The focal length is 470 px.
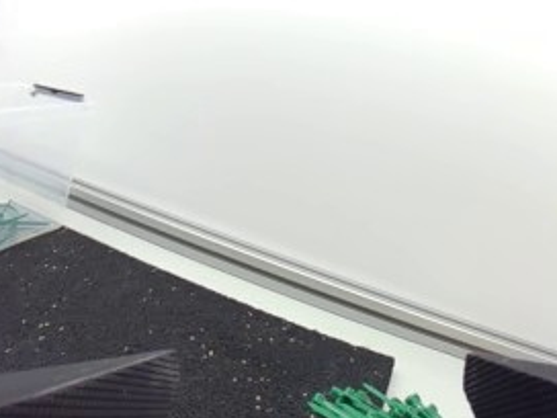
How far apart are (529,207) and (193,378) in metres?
0.444

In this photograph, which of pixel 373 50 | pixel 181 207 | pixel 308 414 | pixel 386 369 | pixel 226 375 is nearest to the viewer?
pixel 308 414

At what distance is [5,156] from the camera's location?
1.507 ft

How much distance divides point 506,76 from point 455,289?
28.8 cm

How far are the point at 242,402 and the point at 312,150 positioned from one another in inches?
13.74

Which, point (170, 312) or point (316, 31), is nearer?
point (170, 312)

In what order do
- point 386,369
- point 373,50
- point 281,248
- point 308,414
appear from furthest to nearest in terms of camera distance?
point 281,248 > point 373,50 > point 386,369 > point 308,414

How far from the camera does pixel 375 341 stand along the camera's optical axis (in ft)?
1.814

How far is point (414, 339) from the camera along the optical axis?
22.31 inches

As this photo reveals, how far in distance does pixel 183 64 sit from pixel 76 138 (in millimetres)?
190

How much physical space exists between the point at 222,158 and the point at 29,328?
14.32 inches

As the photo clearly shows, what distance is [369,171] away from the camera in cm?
59.4

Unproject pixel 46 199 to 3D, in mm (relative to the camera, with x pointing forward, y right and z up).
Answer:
(561, -307, 17)

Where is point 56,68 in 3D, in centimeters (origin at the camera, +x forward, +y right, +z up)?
(73.8, -39.8, 25.2)

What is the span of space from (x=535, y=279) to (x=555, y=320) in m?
0.070

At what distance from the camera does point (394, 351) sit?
53.9 cm

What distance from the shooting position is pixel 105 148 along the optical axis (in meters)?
0.730

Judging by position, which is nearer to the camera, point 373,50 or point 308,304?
point 373,50

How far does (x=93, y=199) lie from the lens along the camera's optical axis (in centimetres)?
70.1

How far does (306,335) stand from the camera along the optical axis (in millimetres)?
506

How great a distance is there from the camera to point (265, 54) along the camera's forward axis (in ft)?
2.000

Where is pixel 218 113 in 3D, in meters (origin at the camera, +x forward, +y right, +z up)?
(0.650, -0.087, 0.135)

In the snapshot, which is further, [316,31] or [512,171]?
[316,31]
